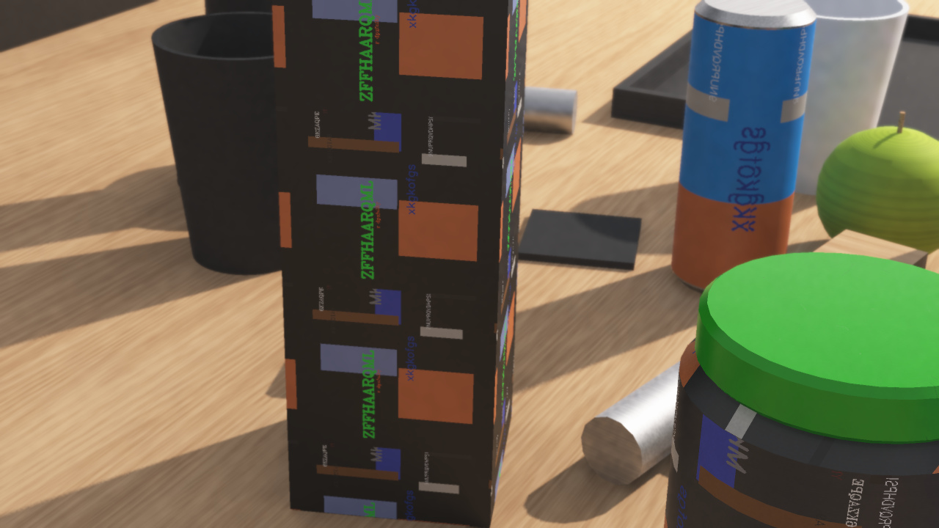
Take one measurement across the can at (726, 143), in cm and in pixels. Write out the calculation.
Actual size ≈ 5.2 cm
Opposite edges: (682, 140), (799, 150)
Size in pixels = √((799 − 682)² + (150 − 140)²) = 117 px
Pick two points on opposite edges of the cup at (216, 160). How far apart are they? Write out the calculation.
Actual size ≈ 12.4 cm
Opposite edges: (211, 14), (220, 272)
Size in pixels = √((220 − 211)² + (272 − 14)²) = 258 px
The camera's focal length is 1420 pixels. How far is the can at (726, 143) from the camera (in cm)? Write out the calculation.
Distance = focal length × actual size / size in pixels = 1420 × 5.2 / 117 = 63.1 cm
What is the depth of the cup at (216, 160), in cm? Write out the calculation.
Distance = focal length × actual size / size in pixels = 1420 × 12.4 / 258 = 68.2 cm
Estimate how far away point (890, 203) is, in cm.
66.2
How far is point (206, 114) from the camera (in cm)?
63.0
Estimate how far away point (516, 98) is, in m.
0.469
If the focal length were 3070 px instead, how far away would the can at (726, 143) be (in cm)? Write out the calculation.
Distance = focal length × actual size / size in pixels = 3070 × 5.2 / 117 = 136.4 cm
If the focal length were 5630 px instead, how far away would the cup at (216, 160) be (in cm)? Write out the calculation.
Distance = focal length × actual size / size in pixels = 5630 × 12.4 / 258 = 270.6 cm
